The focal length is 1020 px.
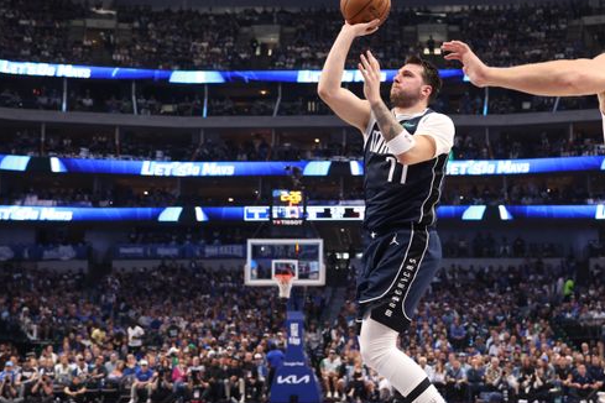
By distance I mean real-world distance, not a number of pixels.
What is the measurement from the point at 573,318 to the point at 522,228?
561 inches

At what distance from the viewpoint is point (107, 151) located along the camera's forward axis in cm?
4894

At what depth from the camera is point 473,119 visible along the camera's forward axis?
4781 centimetres

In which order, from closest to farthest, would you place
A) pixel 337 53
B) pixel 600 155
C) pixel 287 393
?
pixel 337 53 → pixel 287 393 → pixel 600 155

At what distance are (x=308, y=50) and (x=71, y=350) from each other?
2346 cm

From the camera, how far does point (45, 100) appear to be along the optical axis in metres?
49.1

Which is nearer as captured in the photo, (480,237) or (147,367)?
(147,367)

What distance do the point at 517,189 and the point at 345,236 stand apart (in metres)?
8.52

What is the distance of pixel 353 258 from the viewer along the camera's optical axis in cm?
4579

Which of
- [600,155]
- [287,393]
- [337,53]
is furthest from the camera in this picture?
[600,155]

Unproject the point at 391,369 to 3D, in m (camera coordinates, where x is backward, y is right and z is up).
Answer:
(-6.27, 0.55, -1.03)

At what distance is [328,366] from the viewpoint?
1025 inches

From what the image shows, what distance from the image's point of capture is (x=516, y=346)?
1152 inches

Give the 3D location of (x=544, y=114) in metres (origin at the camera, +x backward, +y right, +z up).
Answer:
(-46.93, 11.35, 4.07)

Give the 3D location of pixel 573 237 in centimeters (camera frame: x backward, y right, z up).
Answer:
(-4861, 1309, -178)

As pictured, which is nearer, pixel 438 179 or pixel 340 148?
pixel 438 179

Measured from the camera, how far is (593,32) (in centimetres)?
4808

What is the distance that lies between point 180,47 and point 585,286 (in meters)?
22.7

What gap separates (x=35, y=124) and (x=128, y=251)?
27.3 ft

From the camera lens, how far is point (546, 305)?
1462 inches

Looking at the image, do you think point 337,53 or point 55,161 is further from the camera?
point 55,161

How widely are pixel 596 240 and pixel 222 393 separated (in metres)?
26.4

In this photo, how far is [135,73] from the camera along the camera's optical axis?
48.9 metres
